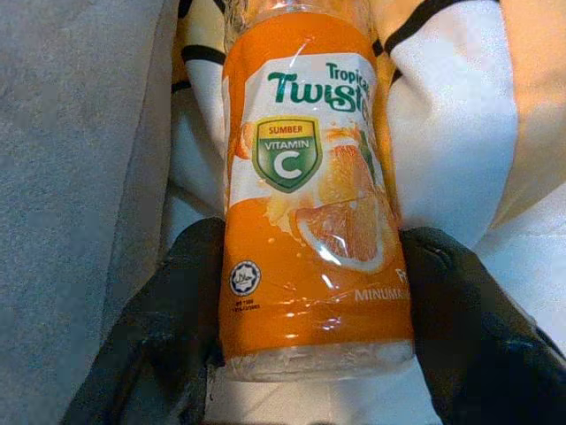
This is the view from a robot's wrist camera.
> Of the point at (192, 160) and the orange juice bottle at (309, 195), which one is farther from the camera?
The point at (192, 160).
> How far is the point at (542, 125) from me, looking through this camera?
9 centimetres.
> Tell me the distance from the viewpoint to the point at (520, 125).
9 centimetres.
